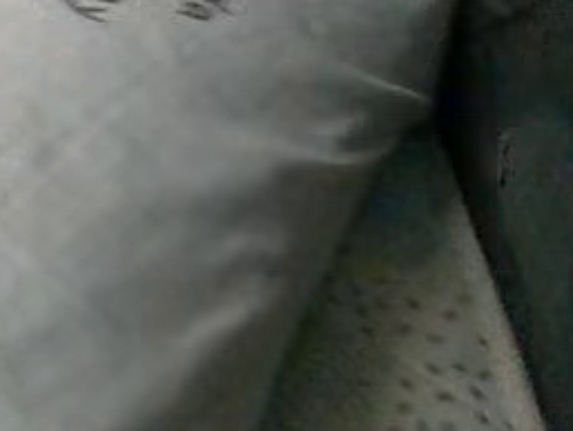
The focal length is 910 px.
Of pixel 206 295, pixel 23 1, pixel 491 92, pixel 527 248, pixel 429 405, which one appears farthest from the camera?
pixel 491 92

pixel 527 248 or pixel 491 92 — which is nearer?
pixel 527 248

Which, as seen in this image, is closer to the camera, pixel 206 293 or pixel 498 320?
pixel 206 293

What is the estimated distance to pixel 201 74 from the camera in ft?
1.408

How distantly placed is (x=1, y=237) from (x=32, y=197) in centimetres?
2.2

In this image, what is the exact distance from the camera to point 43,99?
38.6cm

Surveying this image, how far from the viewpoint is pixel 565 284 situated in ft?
0.322

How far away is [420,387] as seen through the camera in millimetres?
500

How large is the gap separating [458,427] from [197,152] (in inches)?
7.74

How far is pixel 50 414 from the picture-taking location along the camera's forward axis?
1.035ft

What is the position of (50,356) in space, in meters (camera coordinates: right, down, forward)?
(-0.084, 0.050, 0.325)

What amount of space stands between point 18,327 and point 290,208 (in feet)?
0.487

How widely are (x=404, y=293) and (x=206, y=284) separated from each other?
0.616ft

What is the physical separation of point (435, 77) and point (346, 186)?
15.2cm

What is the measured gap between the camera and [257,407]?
16.13 inches

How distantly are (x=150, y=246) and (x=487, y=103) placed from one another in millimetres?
277

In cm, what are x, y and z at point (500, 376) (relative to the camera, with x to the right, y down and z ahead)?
(10.8, 8.1, 51.3)

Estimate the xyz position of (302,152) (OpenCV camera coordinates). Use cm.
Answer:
(0.7, -3.0, 44.5)

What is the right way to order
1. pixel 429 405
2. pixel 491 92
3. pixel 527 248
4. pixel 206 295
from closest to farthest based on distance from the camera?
1. pixel 527 248
2. pixel 206 295
3. pixel 429 405
4. pixel 491 92

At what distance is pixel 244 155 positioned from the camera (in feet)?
1.368

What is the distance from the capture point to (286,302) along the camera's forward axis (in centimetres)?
42.1

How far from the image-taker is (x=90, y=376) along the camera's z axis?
33.0cm

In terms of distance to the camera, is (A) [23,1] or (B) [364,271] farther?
(B) [364,271]
